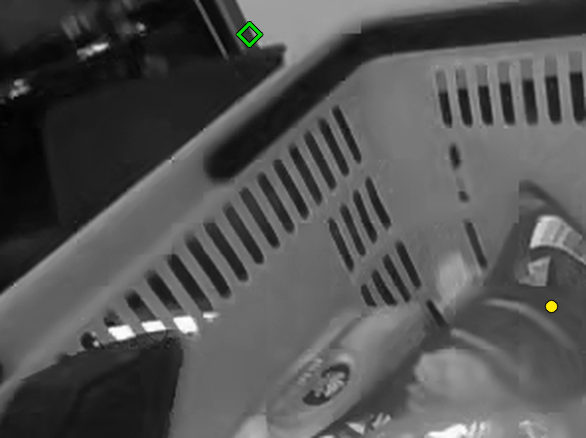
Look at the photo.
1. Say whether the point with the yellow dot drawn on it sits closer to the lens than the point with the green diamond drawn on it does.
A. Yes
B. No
A
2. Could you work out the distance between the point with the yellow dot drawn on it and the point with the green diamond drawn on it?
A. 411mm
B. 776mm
B
